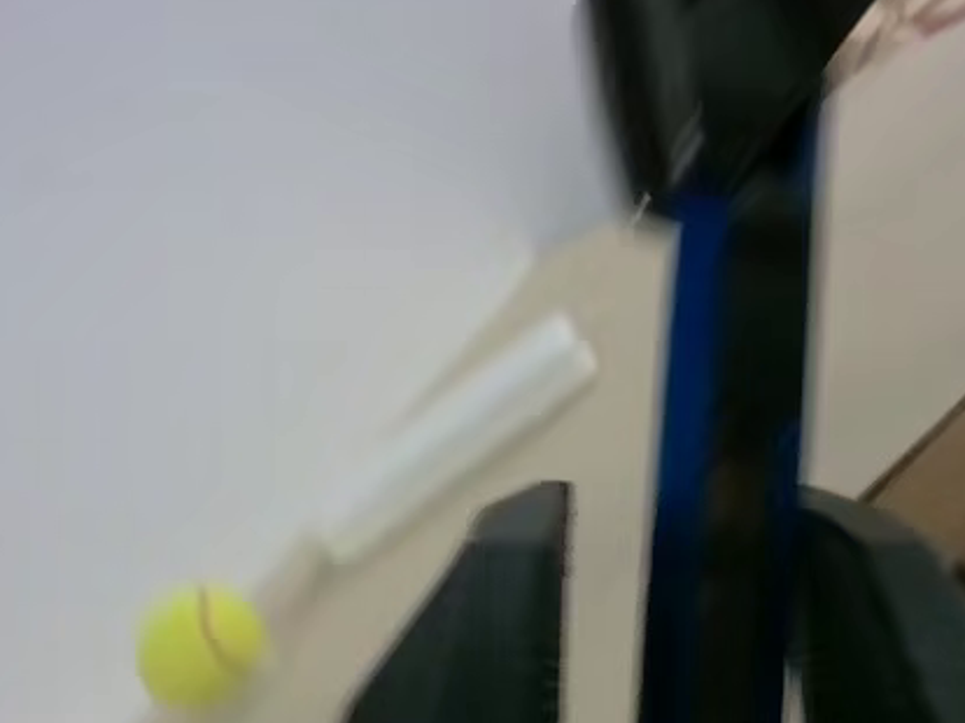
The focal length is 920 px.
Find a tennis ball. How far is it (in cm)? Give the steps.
Position in the image: (203, 640)
Edges: (150, 694), (243, 602)
Span in the image = sqrt((243 - 150)^2 + (694 - 602)^2) = 131 px
Actual span: about 6.5 cm
Depth = focal length * actual span / span in the image = 920 * 6.5 / 131 = 45.6 cm
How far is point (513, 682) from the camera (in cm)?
6.8
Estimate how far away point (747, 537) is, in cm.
8.9
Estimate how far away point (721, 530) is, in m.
0.09
